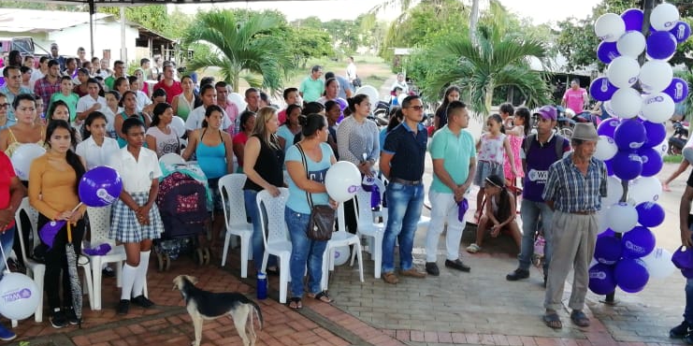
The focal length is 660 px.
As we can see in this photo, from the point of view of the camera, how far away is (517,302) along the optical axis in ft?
18.8

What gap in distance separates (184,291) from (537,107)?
8.06 meters

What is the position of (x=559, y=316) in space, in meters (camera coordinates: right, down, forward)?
(1.74, 1.18, 5.39)

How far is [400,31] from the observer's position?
91.4 ft

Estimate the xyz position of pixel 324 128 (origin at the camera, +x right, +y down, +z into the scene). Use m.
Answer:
(-0.17, -0.35, 5.15)

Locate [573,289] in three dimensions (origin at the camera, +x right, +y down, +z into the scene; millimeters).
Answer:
(1818, 932, 5275)

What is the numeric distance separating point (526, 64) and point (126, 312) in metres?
8.06

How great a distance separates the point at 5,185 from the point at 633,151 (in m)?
4.64

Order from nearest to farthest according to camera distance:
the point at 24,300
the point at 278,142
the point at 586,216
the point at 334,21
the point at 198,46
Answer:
the point at 24,300 → the point at 586,216 → the point at 278,142 → the point at 198,46 → the point at 334,21

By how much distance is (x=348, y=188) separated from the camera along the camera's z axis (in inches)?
197

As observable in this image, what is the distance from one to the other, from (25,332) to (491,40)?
27.3ft

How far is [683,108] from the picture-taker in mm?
13912

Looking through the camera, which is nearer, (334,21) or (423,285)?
(423,285)

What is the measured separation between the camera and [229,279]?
5919 millimetres

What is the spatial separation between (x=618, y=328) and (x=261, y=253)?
2991 millimetres

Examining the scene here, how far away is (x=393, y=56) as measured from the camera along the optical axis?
33.5 metres

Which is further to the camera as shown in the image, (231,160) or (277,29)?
(277,29)

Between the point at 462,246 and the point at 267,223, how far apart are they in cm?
252

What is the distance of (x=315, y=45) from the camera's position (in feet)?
114

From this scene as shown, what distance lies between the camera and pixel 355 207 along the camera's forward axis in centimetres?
605

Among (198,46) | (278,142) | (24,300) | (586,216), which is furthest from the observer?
(198,46)

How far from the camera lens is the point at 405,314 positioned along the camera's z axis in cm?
532

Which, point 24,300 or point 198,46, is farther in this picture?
point 198,46
